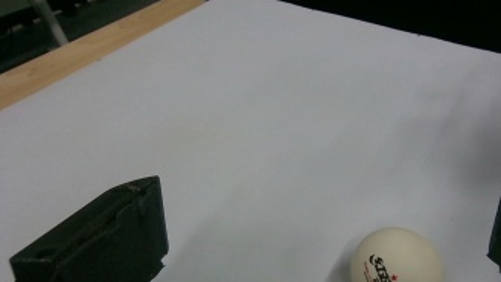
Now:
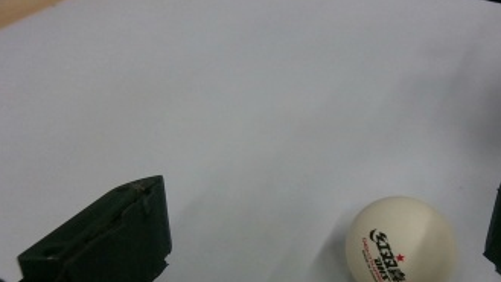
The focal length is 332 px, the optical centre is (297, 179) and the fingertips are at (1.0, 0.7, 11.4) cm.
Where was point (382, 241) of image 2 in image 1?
[379, 264]
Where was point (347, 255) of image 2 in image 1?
[352, 276]
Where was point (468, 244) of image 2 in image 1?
[457, 268]
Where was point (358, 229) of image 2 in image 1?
[360, 255]
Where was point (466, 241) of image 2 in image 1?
[456, 265]
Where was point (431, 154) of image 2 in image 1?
[426, 190]
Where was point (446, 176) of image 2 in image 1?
[439, 208]
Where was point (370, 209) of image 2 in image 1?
[370, 238]
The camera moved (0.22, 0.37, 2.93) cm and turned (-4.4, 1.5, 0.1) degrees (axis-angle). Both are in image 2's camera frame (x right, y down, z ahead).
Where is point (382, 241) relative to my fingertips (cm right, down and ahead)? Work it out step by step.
Same point in image 1: (379, 264)
Lens distortion: small
Without the rotation = (379, 264) rotated by (4.4, -1.5, -0.1) degrees = (369, 237)
Parallax in x = 369 - 382 = -13 px
Pixels from centre = 369 - 297 = 72 px
Depth = (focal length × move right - pixels from centre × move ahead) / parallax = (332 × 0.22 - 72 × 2.93) / (-13) = (73.04 - 210.96) / (-13) = -137.92 / (-13) = 10.6 cm
Right of the camera = (x - centre x) × depth / focal length = (382 - 297) × 10.6 / 332 = 2.7 cm
Down from the camera = (y - centre y) × depth / focal length = (241 - 179) × 10.6 / 332 = 2.0 cm
From the fingertips = (right, down, depth) - fingertips = (2.7, 2.0, 10.6) - (1.0, 0.7, 11.4) = (1.7, 1.3, -0.8) cm
Would the fingertips close on that exact spot? yes
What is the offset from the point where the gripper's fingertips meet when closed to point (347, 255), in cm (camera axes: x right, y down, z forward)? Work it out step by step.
Same point in image 1: (352, 276)
Lens distortion: small
Without the rotation = (352, 276) rotated by (4.4, -1.5, -0.1) degrees = (342, 248)
Parallax in y = 248 - 255 = -7 px, too small to triangulate
Depth ≈ 12.3 cm
Right of the camera = (x - centre x) × depth / focal length = (347 - 297) × 12.3 / 332 = 1.9 cm
Down from the camera = (y - centre y) × depth / focal length = (255 - 179) × 12.3 / 332 = 2.8 cm
From the fingertips = (right, down, depth) - fingertips = (1.9, 2.8, 12.3) - (1.0, 0.7, 11.4) = (0.9, 2.1, 0.9) cm
Would the fingertips close on that exact spot? no
